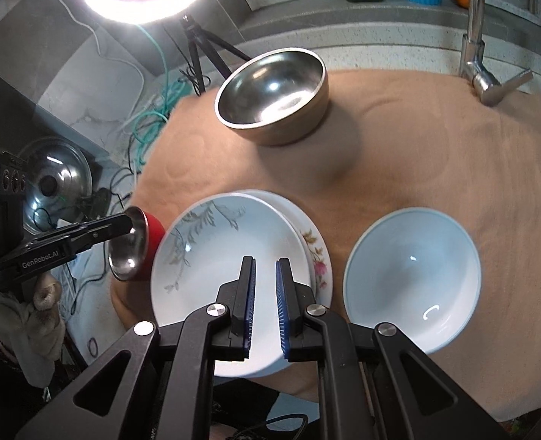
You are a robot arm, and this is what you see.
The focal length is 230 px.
Which lies at a shorter distance from the camera: the tan cloth at pixel <432, 147> or the pale blue bowl at pixel <413, 280>?
Options: the pale blue bowl | the tan cloth
the pale blue bowl
If I'm looking through this camera, how far away is the large steel bowl at pixel <273, 94>?
Options: 283 millimeters | 135 millimeters
283 millimeters
Which one is farther, camera-wise: the spot at <201, 263> or the pink-flowered plate at pixel <317, 257>?
Options: the spot at <201, 263> | the pink-flowered plate at pixel <317, 257>
the spot at <201, 263>
